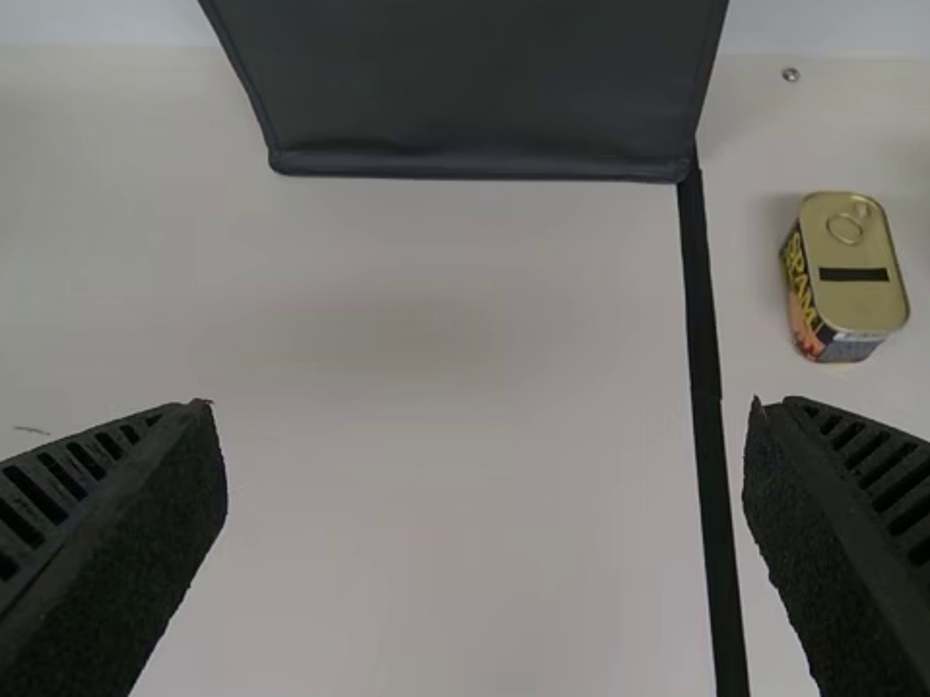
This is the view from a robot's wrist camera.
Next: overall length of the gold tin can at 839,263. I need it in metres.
0.108

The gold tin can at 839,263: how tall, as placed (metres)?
0.047

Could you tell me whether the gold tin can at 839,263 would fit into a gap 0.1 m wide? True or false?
true

